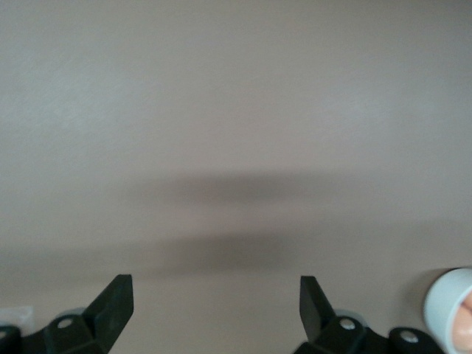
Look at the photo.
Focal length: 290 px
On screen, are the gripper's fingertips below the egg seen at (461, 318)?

no

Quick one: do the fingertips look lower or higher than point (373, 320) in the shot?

higher

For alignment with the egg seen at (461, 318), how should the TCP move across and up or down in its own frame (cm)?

right 26.9 cm, down 12.0 cm

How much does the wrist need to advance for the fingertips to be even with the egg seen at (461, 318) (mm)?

147 mm

